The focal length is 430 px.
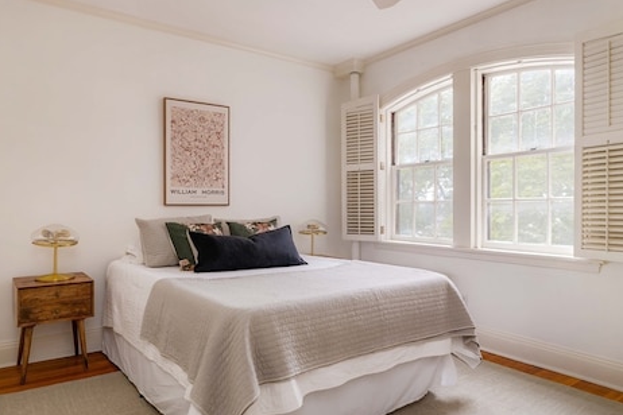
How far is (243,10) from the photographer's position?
3419 millimetres

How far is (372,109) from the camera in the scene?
175 inches

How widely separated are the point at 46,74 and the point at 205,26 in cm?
133

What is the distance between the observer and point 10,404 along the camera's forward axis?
2.34 metres

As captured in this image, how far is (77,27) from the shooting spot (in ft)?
10.7

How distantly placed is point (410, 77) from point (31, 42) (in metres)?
3.19

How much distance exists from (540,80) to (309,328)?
273cm

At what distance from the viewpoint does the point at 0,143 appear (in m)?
2.94

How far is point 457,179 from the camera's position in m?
3.79

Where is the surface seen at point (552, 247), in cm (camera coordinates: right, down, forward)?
(175, 30, 327)

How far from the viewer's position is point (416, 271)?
2834mm

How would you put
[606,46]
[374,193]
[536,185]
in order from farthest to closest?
[374,193]
[536,185]
[606,46]

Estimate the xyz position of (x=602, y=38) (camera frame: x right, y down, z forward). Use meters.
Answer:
(1.81, -1.06, 2.86)

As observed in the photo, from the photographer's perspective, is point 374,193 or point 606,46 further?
point 374,193

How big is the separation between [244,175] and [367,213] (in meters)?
1.30

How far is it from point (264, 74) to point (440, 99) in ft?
5.58

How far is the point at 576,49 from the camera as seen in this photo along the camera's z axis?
3.00m

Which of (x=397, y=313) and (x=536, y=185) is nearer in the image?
(x=397, y=313)

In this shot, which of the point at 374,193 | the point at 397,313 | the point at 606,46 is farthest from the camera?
the point at 374,193

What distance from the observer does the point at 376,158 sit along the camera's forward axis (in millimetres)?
4373

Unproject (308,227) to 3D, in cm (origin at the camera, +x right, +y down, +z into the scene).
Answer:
(-4, 20, 439)

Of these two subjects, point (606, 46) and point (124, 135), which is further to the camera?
point (124, 135)

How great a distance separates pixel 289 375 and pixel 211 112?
9.00 feet
